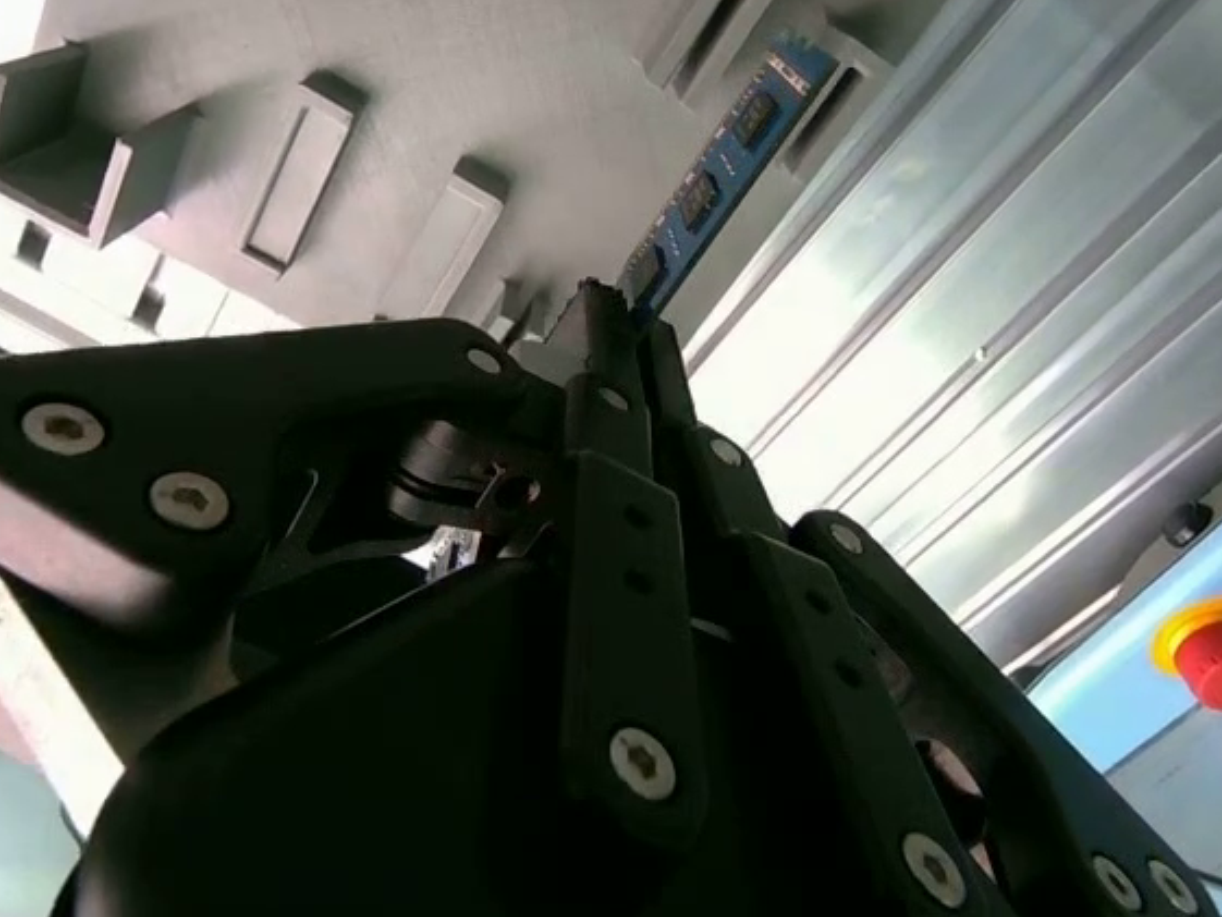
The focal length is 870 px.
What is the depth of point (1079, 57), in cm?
23.2
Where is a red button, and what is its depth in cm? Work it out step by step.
Position in the image: (1214, 656)
Opposite edges: (1214, 624), (1214, 708)
Apparent span = 708 - 624 = 84 px
True span ≈ 2.7 cm
Distance from the camera = focal length · true span / apparent span = 870 · 2.7 / 84 = 28.0 cm
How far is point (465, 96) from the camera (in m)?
0.24
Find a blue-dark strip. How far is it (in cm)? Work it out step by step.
Position in the image: (798, 68)
Opposite edges: (632, 305), (812, 45)
Apparent span = √((812 - 632)² + (305 - 45)²) = 316 px
True span ≈ 5.3 cm
Distance from the camera = focal length · true span / apparent span = 870 · 5.3 / 316 = 14.6 cm
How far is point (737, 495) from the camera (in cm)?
12.1
